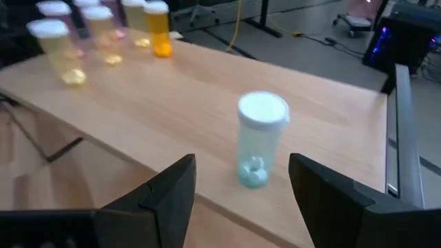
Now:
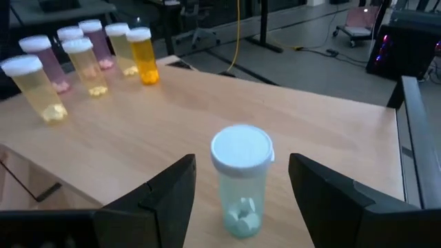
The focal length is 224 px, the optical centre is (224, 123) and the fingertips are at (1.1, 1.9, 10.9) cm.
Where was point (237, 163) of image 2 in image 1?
[259, 117]
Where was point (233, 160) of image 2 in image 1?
[255, 115]
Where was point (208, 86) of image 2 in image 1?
[218, 63]
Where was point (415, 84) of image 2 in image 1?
[406, 72]
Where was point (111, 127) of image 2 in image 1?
[130, 93]
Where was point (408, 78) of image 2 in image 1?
[401, 66]
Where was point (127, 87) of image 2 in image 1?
[139, 58]
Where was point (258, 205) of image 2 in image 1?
[266, 163]
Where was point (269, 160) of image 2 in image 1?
[285, 120]
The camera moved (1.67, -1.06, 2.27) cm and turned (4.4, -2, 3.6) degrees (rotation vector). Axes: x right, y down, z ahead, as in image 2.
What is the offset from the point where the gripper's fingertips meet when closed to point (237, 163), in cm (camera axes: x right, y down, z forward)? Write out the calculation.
Match in image 1: (259, 117)
Lens distortion: small
With the camera's turn undone = (259, 117) rotated by (-4.4, 2, -3.6) degrees = (267, 132)
Disparity in y = 132 - 163 = -31 px
Pixels from centre = 132 - 123 = 9 px
Depth = (focal length × move down - pixels from centre × move ahead) / disparity = (224 × (-1.06) - 9 × 2.27) / (-31) = (-237.44 - 20.43) / (-31) = -257.87 / (-31) = 8.3 cm
Right of the camera = (x - centre x) × depth / focal length = (237 - 224) × 8.3 / 224 = 0.5 cm
Down from the camera = (y - centre y) × depth / focal length = (163 - 123) × 8.3 / 224 = 1.5 cm
Offset = (right, down, depth) - fingertips = (0.5, 1.5, 8.3) - (1.1, 1.9, 10.9) = (-0.6, -0.4, -2.6) cm
Would closing now pinch that exact spot? maybe
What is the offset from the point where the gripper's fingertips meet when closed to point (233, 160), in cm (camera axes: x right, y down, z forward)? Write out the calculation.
Match in image 1: (255, 115)
Lens distortion: small
With the camera's turn undone = (255, 115) rotated by (-4.4, 2, -3.6) degrees = (263, 130)
Disparity in x = 263 - 233 = 30 px
Pixels from centre = 263 - 224 = 39 px
Depth = (focal length × move right - pixels from centre × move ahead) / disparity = (224 × 1.67 - 39 × 2.27) / 30 = (374.08 - 88.53) / 30 = 285.55 / 30 = 9.5 cm
Right of the camera = (x - centre x) × depth / focal length = (233 - 224) × 9.5 / 224 = 0.4 cm
Down from the camera = (y - centre y) × depth / focal length = (160 - 123) × 9.5 / 224 = 1.6 cm
Offset = (right, down, depth) - fingertips = (0.4, 1.6, 9.5) - (1.1, 1.9, 10.9) = (-0.7, -0.3, -1.4) cm
Would closing now pinch that exact spot? yes
